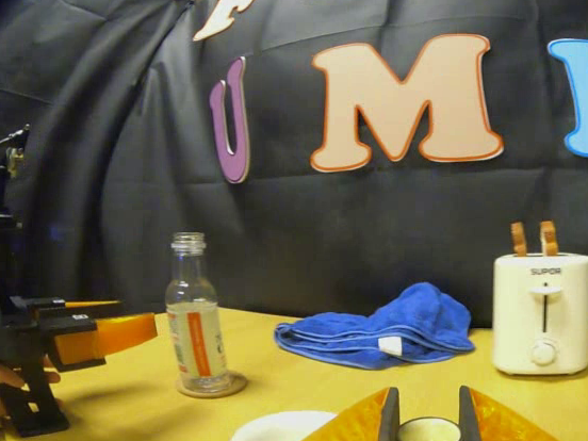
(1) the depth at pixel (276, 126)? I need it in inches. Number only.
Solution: 30.8
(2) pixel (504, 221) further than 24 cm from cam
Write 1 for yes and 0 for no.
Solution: 1
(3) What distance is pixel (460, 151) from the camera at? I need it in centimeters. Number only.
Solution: 58.3
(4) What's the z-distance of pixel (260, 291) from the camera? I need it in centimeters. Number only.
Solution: 84.4
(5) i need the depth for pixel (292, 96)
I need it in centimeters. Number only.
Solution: 76.2
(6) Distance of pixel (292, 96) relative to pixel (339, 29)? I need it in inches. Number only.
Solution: 8.9
